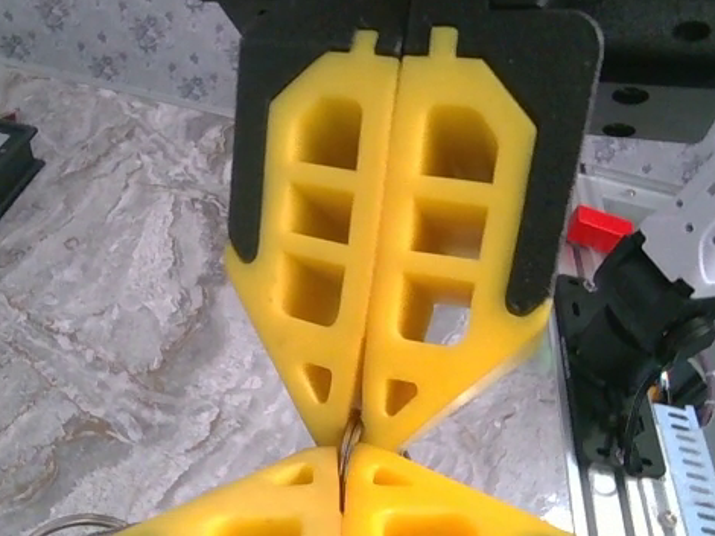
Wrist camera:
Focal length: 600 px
What's the distance to the spot at column 403, row 57 from the camera position? No need to be exact.
approximately 9cm
i need the depth for the spot at column 127, row 267
No need to be exact.
approximately 51cm
Range to the spot at column 569, row 492? No need to be exact.
approximately 46cm
Checking: how far is the spot at column 270, row 49 from the spot at column 127, row 267? No need to be exact.
approximately 46cm
Distance of the spot at column 371, row 341 from the lens? No need to be exact.
approximately 9cm
Given the spot at column 270, row 49 and the spot at column 677, row 463, return the one farther from the camera.
the spot at column 677, row 463
